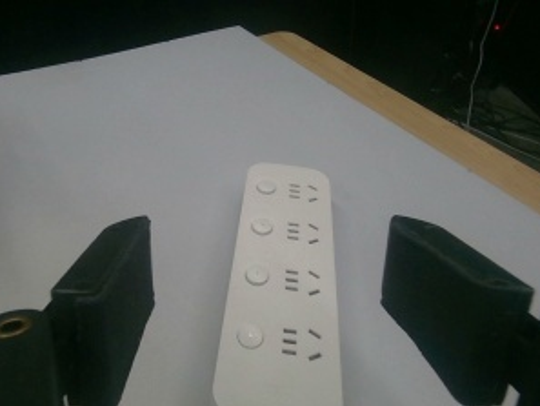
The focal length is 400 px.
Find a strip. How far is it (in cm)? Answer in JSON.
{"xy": [284, 308], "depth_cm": 23.6}
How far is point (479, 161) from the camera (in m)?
0.424
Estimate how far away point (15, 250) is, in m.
0.293
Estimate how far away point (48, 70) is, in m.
0.486
